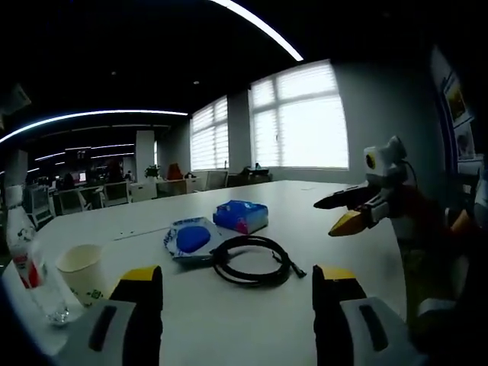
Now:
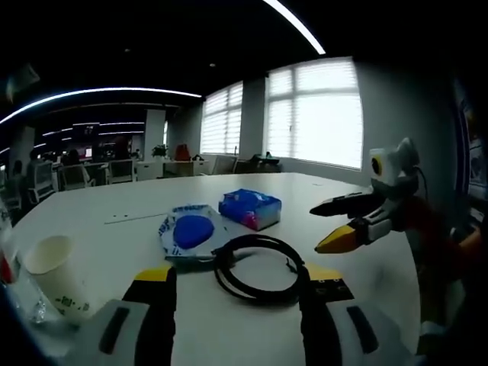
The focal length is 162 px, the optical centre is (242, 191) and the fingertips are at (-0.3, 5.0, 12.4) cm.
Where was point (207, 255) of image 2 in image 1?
[206, 254]
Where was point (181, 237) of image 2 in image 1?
[184, 244]
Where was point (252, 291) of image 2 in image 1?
[245, 276]
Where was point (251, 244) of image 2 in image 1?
[242, 243]
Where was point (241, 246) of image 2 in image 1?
[234, 246]
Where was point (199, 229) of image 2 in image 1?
[198, 236]
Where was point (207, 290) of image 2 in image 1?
[208, 281]
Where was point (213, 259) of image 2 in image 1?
[211, 257]
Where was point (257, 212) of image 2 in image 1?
[246, 218]
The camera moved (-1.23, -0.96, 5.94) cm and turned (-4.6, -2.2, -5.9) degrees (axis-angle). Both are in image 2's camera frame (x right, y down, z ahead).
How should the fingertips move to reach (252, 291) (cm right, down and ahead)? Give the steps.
Match in image 1: (245, 276)
Lens distortion: too large to triangulate
Depth by eye ≈ 15.8 cm
Right of the camera ≈ 1.1 cm
Down from the camera ≈ 11.3 cm
Offset = (right, down, depth) − fingertips = (1.1, 11.3, 15.8) − (-0.3, 5.0, 12.4) = (1.4, 6.3, 3.4) cm
Would closing now pinch that exact spot? no
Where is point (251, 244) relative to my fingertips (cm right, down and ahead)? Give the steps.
Match in image 1: (242, 243)
Lens distortion: small
Without the rotation = (242, 243) rotated by (4.6, 2.2, 5.9) degrees = (244, 229)
Parallax in y = 229 − 244 = -15 px
Pixels from centre = 229 − 191 = 38 px
Depth = (focal length × move down − pixels from centre × move ahead) ÷ parallax = (162 × (-0.96) − 38 × 5.94) ÷ (-15) = (-155.52 − 225.72) ÷ (-15) = -381.24 ÷ (-15) = 25.4 cm
Right of the camera ≈ 1.4 cm
Down from the camera ≈ 8.6 cm
Offset = (right, down, depth) − fingertips = (1.4, 8.6, 25.4) − (-0.3, 5.0, 12.4) = (1.7, 3.6, 13.0) cm
Would closing now pinch that exact spot? no
